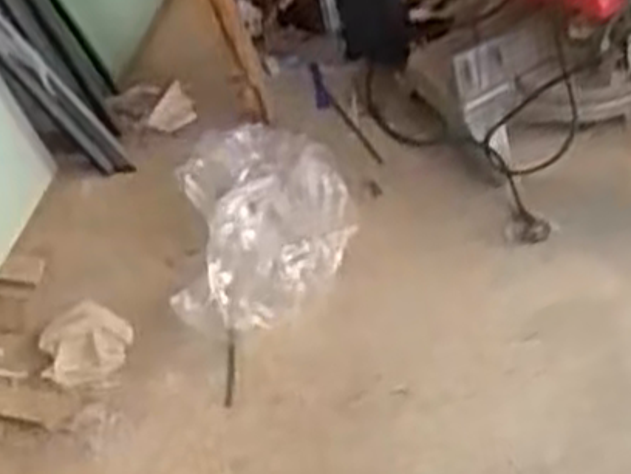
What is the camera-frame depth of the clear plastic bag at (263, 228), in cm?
165.2
